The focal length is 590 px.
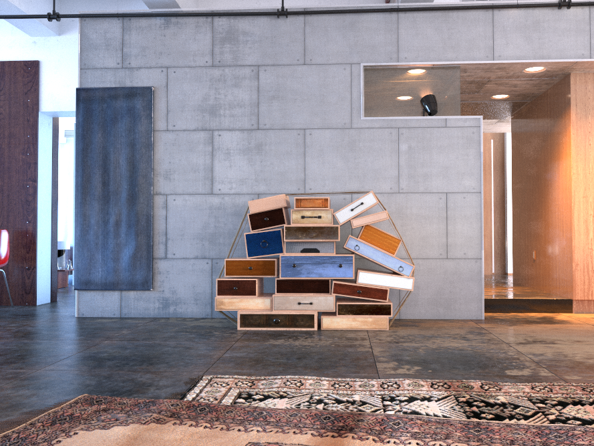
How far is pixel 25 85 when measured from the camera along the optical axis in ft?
25.2

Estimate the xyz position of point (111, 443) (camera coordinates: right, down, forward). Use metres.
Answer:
(-0.74, 0.89, 2.40)

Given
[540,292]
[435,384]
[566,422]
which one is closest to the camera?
[566,422]

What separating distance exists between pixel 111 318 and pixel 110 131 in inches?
79.7

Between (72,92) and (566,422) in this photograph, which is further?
(72,92)

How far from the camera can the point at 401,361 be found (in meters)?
4.09

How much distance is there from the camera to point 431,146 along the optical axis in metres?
6.25

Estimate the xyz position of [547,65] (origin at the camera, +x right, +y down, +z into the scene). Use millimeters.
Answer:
(2713, -1701, 6356)

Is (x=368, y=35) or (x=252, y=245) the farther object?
(x=368, y=35)

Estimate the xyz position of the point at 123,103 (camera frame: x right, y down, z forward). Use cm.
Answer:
(-189, -130, 649)

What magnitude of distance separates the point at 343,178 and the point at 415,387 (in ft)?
11.0

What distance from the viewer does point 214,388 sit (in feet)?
10.8

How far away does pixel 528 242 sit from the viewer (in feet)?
26.8

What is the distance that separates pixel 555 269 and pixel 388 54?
3302 millimetres

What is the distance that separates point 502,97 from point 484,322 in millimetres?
3372

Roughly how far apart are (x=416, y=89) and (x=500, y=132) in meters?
5.28

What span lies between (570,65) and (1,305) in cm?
736

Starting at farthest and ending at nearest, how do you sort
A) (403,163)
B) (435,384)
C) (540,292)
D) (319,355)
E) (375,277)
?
(540,292) > (403,163) > (375,277) > (319,355) > (435,384)

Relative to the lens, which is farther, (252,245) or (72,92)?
(72,92)

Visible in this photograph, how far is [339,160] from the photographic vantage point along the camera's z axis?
6324 mm

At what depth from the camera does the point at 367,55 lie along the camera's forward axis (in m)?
6.33

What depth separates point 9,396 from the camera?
3254 millimetres

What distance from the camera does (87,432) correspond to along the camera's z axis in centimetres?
253
